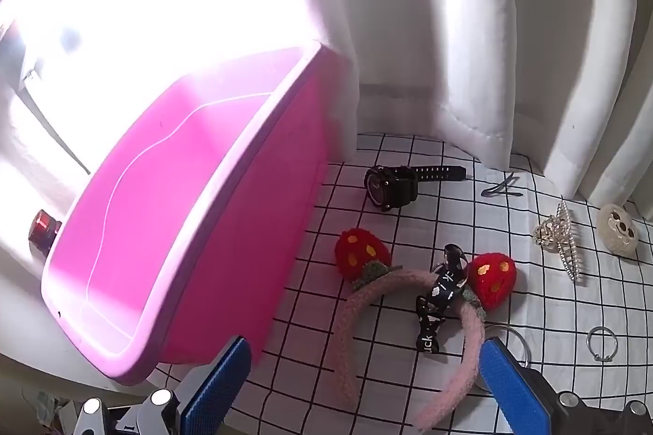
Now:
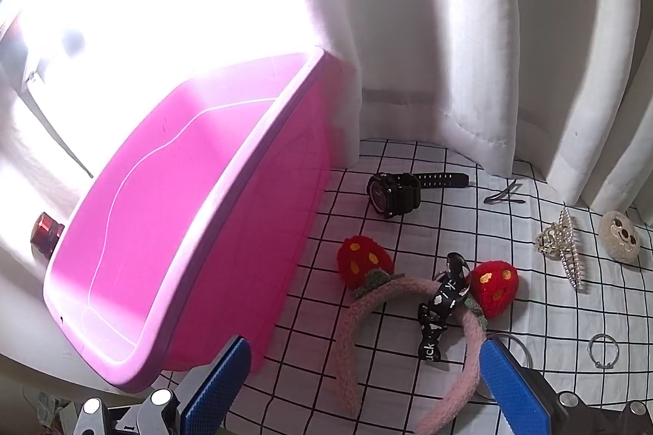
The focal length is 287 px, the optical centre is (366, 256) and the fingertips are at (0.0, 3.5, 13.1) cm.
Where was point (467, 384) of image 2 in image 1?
[466, 376]
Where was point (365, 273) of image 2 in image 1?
[363, 265]
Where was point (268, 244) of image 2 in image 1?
[265, 235]
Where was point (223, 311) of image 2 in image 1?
[220, 301]
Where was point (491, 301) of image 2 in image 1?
[490, 293]
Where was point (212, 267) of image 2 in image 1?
[208, 256]
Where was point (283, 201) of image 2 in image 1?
[280, 192]
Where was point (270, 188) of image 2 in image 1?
[267, 178]
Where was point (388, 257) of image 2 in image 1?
[385, 250]
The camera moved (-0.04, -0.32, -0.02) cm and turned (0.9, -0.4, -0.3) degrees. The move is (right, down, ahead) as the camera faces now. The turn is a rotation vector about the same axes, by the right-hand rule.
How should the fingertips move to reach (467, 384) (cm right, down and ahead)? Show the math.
Match in image 1: (466, 376)
Lens distortion: too large to triangulate
Estimated depth ≈ 23.2 cm
Right of the camera ≈ 9.2 cm
Down from the camera ≈ 11.7 cm
From the fingertips = (right, down, depth) − fingertips = (9.2, 11.7, 23.2) − (0.0, 3.5, 13.1) = (9.2, 8.2, 10.1) cm
If I closed now, would that point be between the fingertips? no
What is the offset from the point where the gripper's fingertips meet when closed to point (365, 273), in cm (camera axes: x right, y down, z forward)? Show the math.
Match in image 1: (363, 265)
Lens distortion: small
Without the rotation = (363, 265) rotated by (-0.9, 0.4, 0.3) degrees = (365, 270)
Shift in y = 270 − 273 = -3 px, too small to triangulate
Estimated depth ≈ 28.6 cm
Right of the camera = (x − centre x) × depth / focal length = (365 − 366) × 28.6 / 287 = -0.1 cm
Down from the camera = (y − centre y) × depth / focal length = (273 − 256) × 28.6 / 287 = 1.7 cm
From the fingertips = (right, down, depth) − fingertips = (-0.1, 1.7, 28.6) − (0.0, 3.5, 13.1) = (-0.1, -1.8, 15.5) cm
If I closed now, would that point be between the fingertips? no
